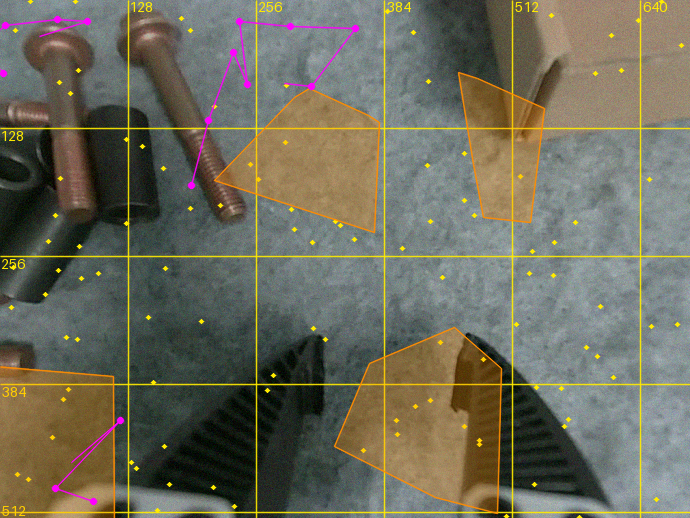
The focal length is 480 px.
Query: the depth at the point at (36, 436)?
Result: Around 141 mm.
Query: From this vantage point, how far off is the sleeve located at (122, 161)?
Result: Around 141 mm.
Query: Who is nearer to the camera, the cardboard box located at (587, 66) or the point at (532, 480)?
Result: The point at (532, 480).
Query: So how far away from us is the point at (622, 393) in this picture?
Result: Around 126 mm.
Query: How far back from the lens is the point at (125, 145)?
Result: Around 143 mm.
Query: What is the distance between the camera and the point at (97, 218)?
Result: Around 143 mm.
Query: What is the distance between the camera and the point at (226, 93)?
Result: Around 157 mm.
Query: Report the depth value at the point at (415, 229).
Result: Around 140 mm.
